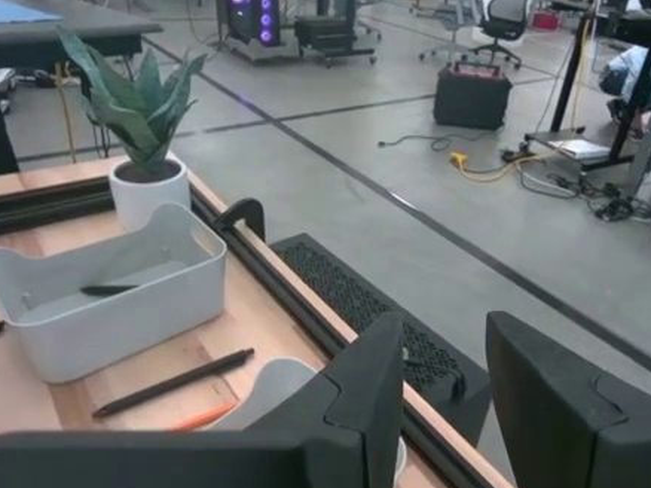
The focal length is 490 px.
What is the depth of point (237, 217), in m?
0.658
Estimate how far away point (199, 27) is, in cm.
512.1
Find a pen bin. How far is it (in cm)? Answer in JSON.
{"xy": [81, 331], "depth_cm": 41.5}
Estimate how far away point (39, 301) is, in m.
0.505
